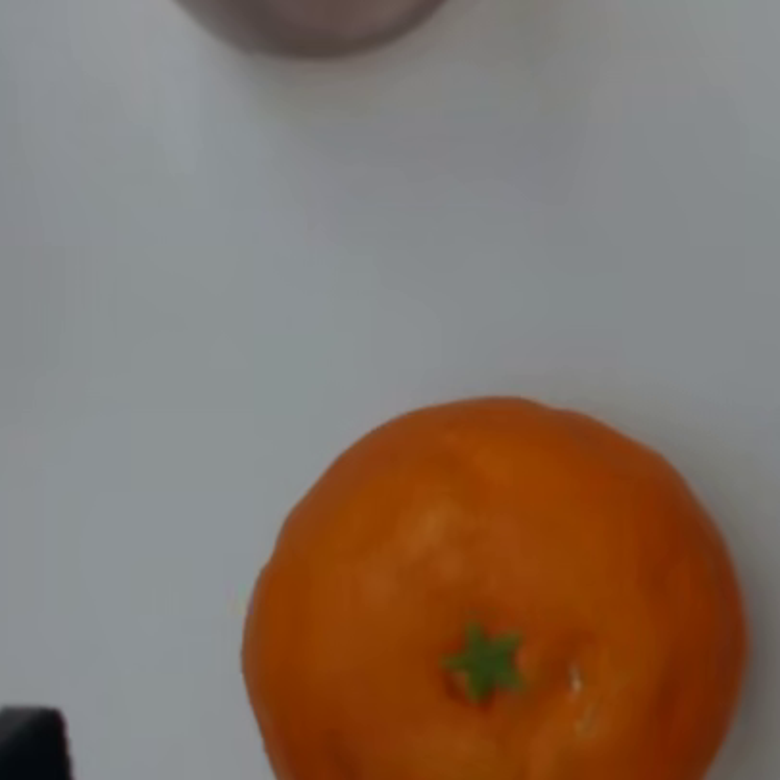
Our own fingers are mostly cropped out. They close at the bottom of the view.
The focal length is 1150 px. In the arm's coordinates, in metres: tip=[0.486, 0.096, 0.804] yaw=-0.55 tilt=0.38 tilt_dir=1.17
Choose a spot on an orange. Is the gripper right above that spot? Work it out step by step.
Orange: pixel (496, 638)
Spot straight below the gripper: (545, 708)
Error right in the image ≈ -0.005 m
Error up in the image ≈ 0.009 m
Image right, in the arm's axes = (cos(yaw), sin(yaw)) = (cos(-0.55), sin(-0.55)) = (0.853, -0.523)
Image up, in the arm's axes = (-sin(yaw), cos(yaw)) = (0.523, 0.853)
Move = error right × image right + error up × image up = -0.005 × (0.853, -0.523) + 0.009 × (0.523, 0.853) = (0.000, 0.010) m
Goal = tip + move = (0.486, 0.096) + (0.000, 0.010) = (0.486, 0.106) m
Length of the move = √(0.000² + 0.010²) = 0.010 m
Lined up (within 0.02 m)? 0.010 < 0.02, so yes
